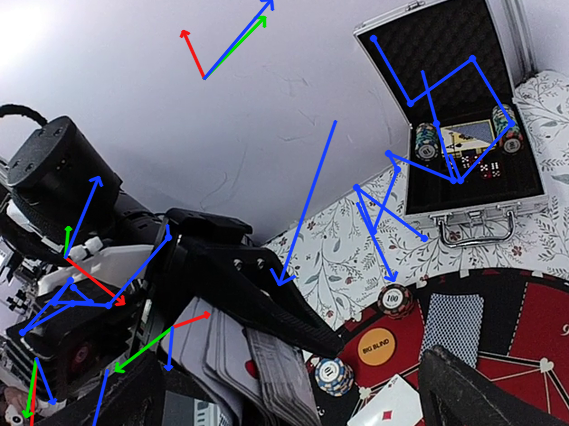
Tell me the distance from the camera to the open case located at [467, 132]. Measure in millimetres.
422
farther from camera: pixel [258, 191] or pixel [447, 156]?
pixel [258, 191]
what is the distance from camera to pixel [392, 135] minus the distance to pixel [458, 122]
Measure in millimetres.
115
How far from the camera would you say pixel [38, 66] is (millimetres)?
390
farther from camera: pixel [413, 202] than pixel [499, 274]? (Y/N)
Y.
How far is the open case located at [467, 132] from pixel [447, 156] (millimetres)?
55
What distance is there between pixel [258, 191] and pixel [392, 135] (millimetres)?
289
